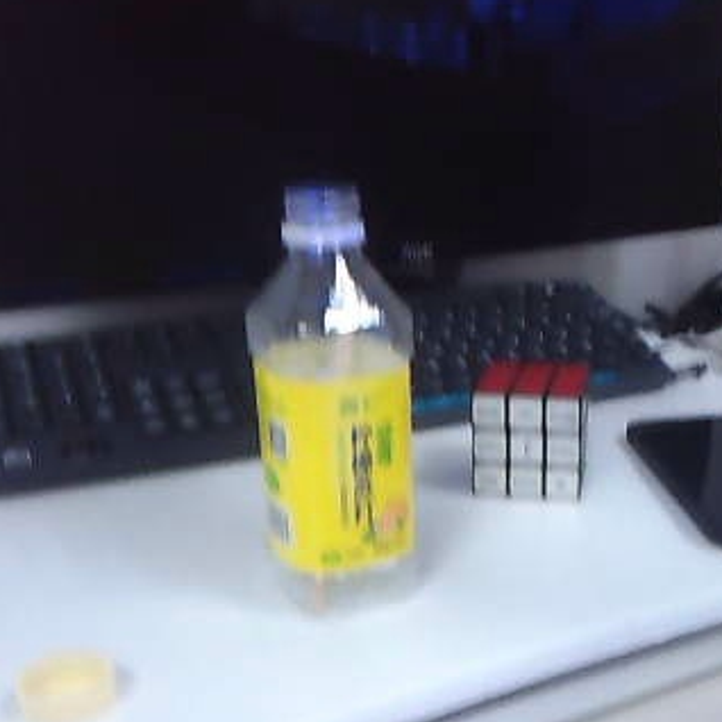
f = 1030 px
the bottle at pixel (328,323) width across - 2.4 inches
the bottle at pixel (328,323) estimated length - 6.6 inches
